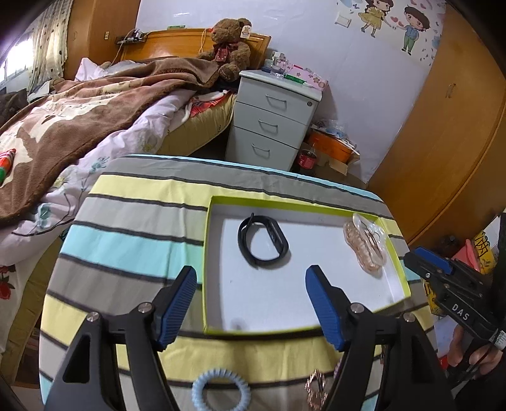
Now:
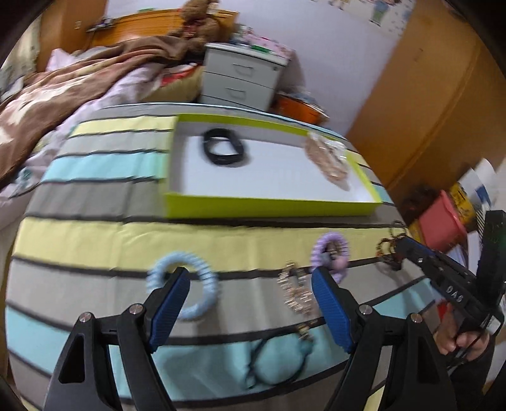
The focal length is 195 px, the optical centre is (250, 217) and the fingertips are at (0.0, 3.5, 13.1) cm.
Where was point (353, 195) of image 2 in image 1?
[385, 284]
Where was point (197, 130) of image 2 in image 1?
[233, 213]
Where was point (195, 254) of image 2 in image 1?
[231, 369]
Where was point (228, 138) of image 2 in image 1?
[266, 226]
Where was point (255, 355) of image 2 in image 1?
out of view
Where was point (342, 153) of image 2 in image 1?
[382, 241]
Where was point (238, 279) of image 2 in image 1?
[269, 388]
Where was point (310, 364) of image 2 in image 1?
out of view
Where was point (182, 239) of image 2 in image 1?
[220, 354]
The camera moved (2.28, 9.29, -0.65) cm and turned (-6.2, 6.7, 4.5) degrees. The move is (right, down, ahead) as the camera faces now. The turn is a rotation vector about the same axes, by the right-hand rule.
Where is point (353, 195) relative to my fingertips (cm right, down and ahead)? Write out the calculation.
Match in image 1: (385, 284)
Lens distortion: too large to triangulate
Depth ≈ 27.5 cm
Right of the camera ≈ 16.3 cm
Down from the camera ≈ -3.4 cm
From the fingertips = (right, down, depth) − fingertips = (16.3, -3.4, 27.5) − (0.0, 3.5, 13.1) = (16.3, -6.9, 14.4) cm
Is that point where the fingertips would close? no
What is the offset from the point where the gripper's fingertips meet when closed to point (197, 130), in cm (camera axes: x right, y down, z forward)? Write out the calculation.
Match in image 1: (233, 213)
Lens distortion: too large to triangulate
Depth ≈ 24.5 cm
Right of the camera ≈ -7.3 cm
Down from the camera ≈ -12.2 cm
From the fingertips = (right, down, depth) − fingertips = (-7.3, -12.2, 24.5) − (0.0, 3.5, 13.1) = (-7.3, -15.7, 11.4) cm
Is that point where the fingertips would close? no
